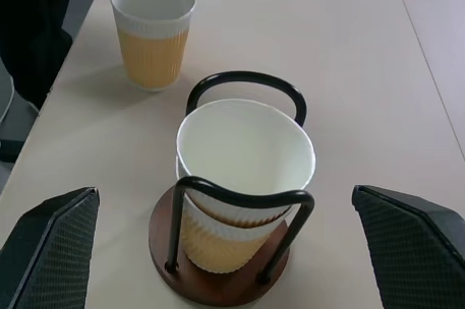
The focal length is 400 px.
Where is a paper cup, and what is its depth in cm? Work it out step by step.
Location: (152, 5)
Edge pixels: (118, 33), (187, 33)
Span in the image = 187 − 118 = 69 px
True span ≈ 6.1 cm
Distance from the camera = focal length × true span ÷ span in the image = 400 × 6.1 ÷ 69 = 35.4 cm
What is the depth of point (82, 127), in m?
0.36
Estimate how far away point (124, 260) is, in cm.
29.1
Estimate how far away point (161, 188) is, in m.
0.32
